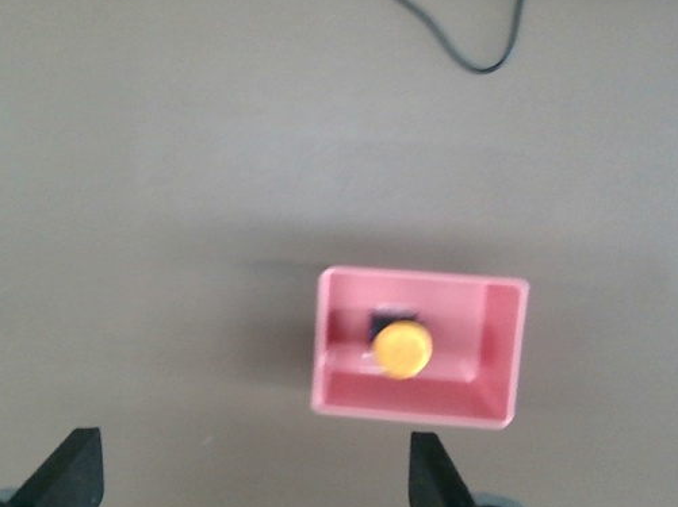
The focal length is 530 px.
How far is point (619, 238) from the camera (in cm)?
42.8
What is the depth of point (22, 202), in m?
0.47
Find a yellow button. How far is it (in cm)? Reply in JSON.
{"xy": [402, 346], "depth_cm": 36.4}
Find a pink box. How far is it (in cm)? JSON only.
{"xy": [471, 314], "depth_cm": 44.1}
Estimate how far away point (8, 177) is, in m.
0.47
